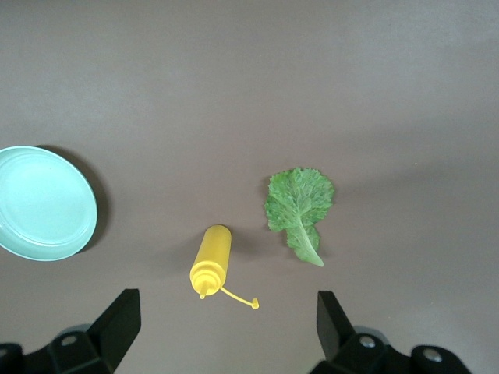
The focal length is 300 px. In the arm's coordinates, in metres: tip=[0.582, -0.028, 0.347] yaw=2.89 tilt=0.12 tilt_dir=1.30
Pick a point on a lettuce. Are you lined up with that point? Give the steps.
Lettuce: pixel (300, 204)
Going straight down, the gripper lands at: (243, 175)
Gap right in the picture ≈ 0.094 m
Gap up in the picture ≈ -0.046 m
Picture right, in the arm's axes = (cos(yaw), sin(yaw)) = (cos(2.89), sin(2.89)) = (-0.969, 0.249)
Picture up, in the arm's axes = (-sin(yaw), cos(yaw)) = (-0.249, -0.969)
Move = gap right × picture right + gap up × picture up = 0.094 × (-0.969, 0.249) + (-0.046) × (-0.249, -0.969) = (-0.080, 0.068) m
Target = tip + move = (0.582, -0.028) + (-0.080, 0.068) = (0.502, 0.040) m
Length of the move = √((-0.080)² + 0.068²) = 0.105 m
Lined up (within 0.02 m)? 0.105 ≥ 0.02, so no
